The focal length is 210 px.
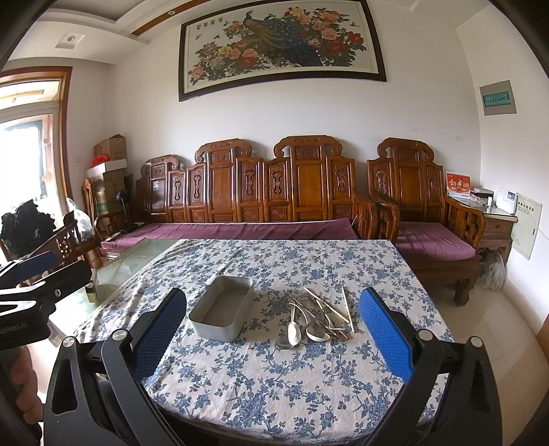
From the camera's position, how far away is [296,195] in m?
1.584

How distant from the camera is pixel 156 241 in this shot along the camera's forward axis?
1.099 meters

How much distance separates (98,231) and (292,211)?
1.754m

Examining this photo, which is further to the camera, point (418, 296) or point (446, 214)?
point (446, 214)

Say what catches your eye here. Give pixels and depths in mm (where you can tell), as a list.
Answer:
- glass tabletop [130, 260]
- floral tablecloth [275, 377]: 349 mm
- carved wooden sofa [275, 192]: 1616 mm
- empty grey metal tin [222, 308]: 560 mm

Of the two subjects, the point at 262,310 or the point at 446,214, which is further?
the point at 446,214

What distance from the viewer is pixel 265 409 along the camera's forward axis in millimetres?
279

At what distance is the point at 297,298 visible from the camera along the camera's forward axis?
1.937 ft

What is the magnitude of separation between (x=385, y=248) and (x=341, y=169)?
2.787 feet

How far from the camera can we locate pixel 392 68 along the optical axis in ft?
3.759

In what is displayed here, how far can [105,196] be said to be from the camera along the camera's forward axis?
1586mm

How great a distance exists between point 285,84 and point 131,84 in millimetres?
1825

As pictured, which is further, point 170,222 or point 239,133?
point 170,222

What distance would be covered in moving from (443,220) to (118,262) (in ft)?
7.238

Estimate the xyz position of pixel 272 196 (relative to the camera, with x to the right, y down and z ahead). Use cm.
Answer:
(-0.6, -27.2, 162.2)

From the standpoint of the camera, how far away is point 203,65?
140.5cm

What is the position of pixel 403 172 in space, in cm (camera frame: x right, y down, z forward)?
(101.4, -46.1, 137.5)

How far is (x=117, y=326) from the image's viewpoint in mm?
458
